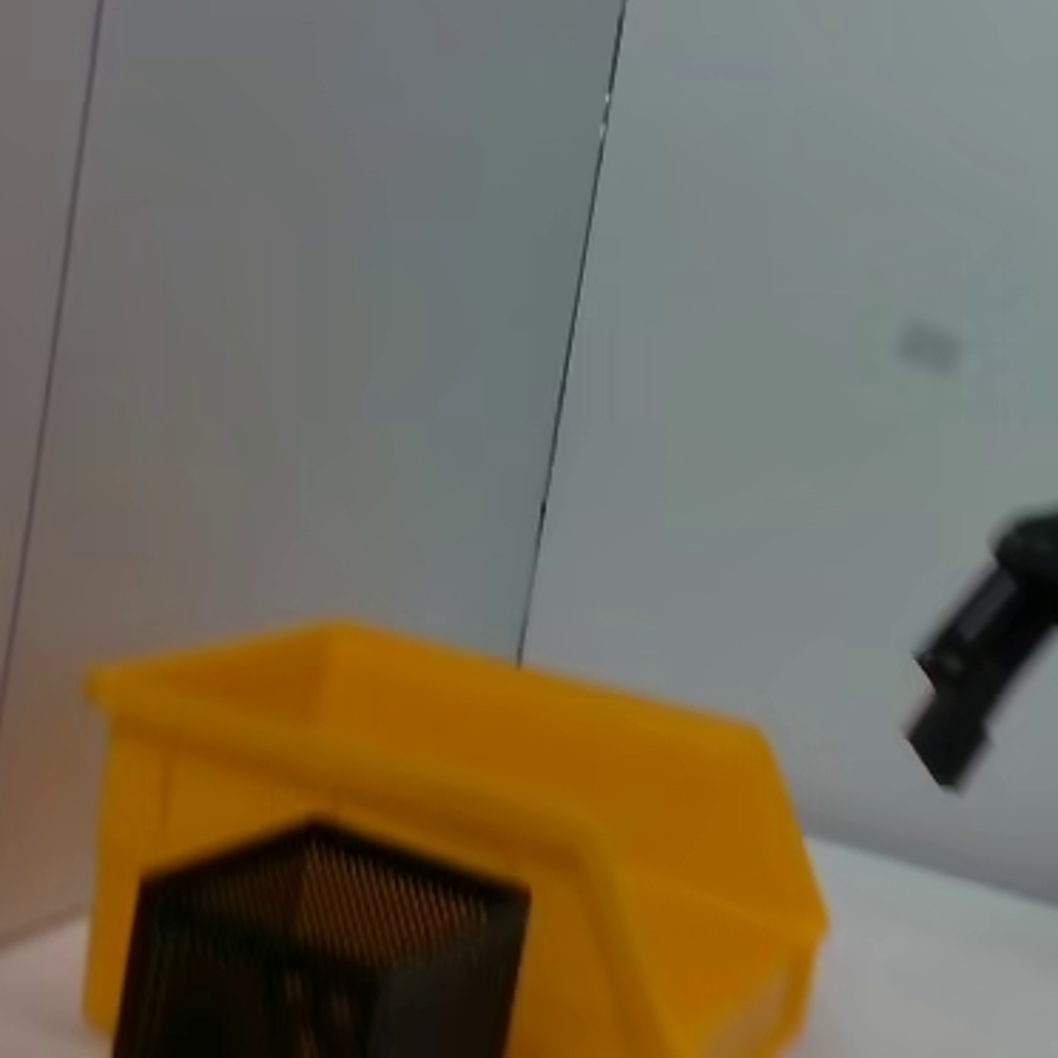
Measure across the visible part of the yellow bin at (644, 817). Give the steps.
Actual size: about 23.4 cm
Edge pixels: (103, 817), (809, 867)
Apparent size = sqrt((809 - 103)^2 + (867 - 817)^2) = 708 px
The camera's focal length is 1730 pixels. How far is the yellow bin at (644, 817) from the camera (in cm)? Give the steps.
Depth = focal length * actual size / apparent size = 1730 * 23.4 / 708 = 57.2 cm
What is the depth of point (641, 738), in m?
0.615
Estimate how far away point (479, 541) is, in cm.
91.4
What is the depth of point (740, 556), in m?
0.941
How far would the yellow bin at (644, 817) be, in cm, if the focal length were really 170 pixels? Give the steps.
Depth = focal length * actual size / apparent size = 170 * 23.4 / 708 = 5.6 cm
